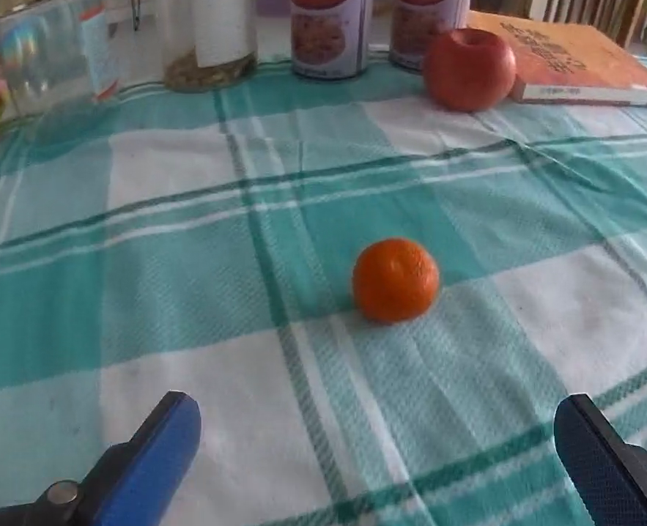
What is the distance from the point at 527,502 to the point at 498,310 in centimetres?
8.5

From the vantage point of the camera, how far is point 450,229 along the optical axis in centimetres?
22.1

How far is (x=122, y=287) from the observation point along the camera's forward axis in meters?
0.196

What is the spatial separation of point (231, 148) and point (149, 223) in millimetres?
73

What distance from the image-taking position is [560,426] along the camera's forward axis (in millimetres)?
99

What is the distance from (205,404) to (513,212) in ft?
0.597

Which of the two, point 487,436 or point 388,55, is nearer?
point 487,436

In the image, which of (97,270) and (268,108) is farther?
(268,108)

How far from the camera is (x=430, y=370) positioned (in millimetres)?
168

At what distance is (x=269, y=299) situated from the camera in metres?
0.192

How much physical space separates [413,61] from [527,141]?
12.5 centimetres

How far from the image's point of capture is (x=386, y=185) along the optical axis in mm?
244

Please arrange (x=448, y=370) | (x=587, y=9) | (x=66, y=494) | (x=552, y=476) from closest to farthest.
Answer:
(x=66, y=494) < (x=552, y=476) < (x=448, y=370) < (x=587, y=9)

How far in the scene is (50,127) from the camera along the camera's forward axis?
295 mm

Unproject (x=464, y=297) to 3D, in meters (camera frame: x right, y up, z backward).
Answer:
(0.062, -0.015, -0.191)

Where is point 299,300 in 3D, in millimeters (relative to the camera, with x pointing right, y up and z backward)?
(-10, -16, -191)

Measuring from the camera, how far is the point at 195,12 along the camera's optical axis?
28.6 cm

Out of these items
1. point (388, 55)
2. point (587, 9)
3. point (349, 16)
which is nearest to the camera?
point (349, 16)

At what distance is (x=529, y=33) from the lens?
373 millimetres

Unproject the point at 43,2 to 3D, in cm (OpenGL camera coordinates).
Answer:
(-19.6, 17.5, -22.6)

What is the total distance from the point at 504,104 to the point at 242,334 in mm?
267

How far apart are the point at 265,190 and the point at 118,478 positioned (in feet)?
0.600
